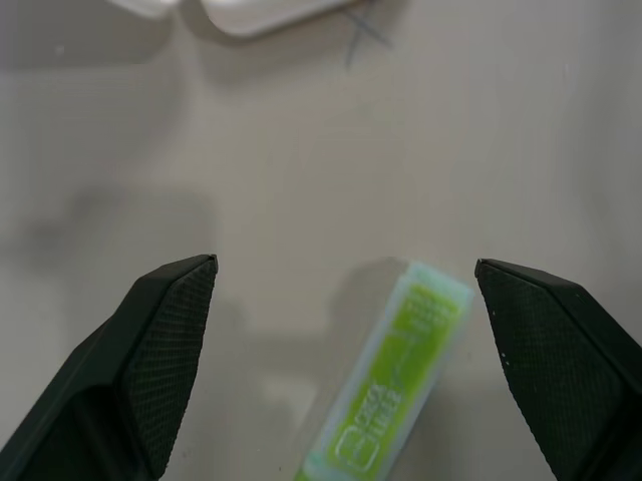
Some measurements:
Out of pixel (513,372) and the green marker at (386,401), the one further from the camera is the green marker at (386,401).
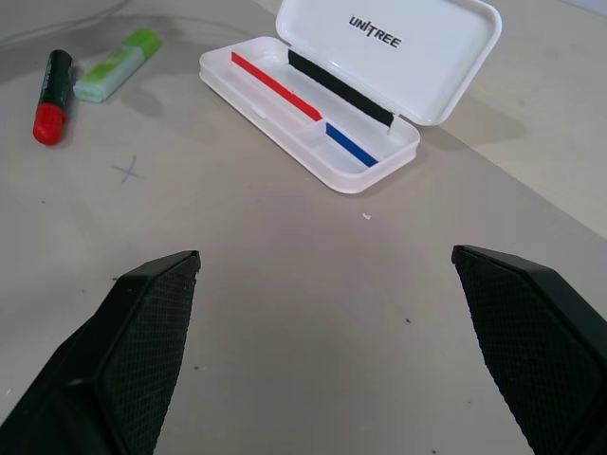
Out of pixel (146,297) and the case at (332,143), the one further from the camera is the case at (332,143).
